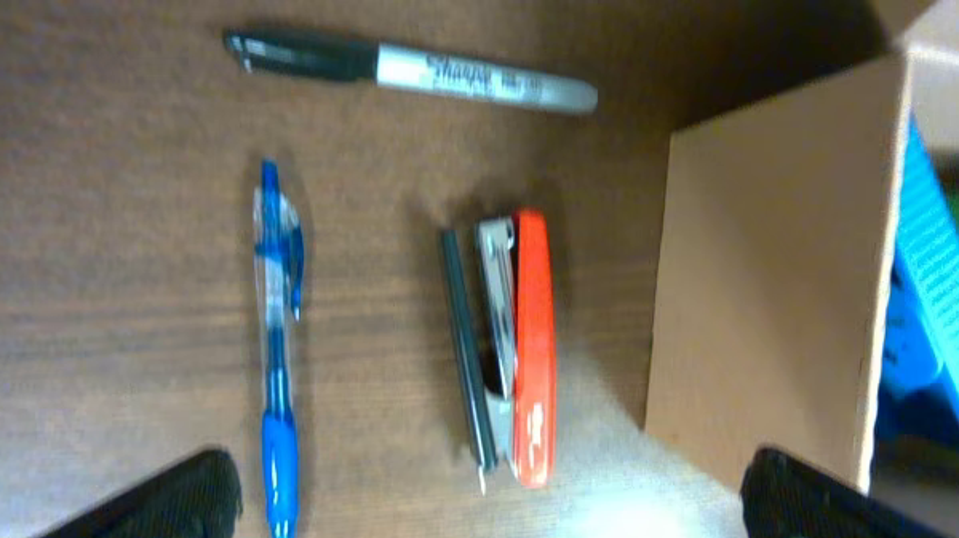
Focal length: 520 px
Operator: If you crop this photo from the bottom edge upward, is the black-capped Sharpie marker @ (320, 56) the last of the two to be cut away, compared with the pen @ (277, 222)?
a. yes
b. no
Robot: a. yes
Operator: Nudging the black-capped Sharpie marker @ (320, 56) sideways with fingers on its left side in the camera's view: away from the gripper or toward the gripper?
a. away from the gripper
b. toward the gripper
Robot: b. toward the gripper
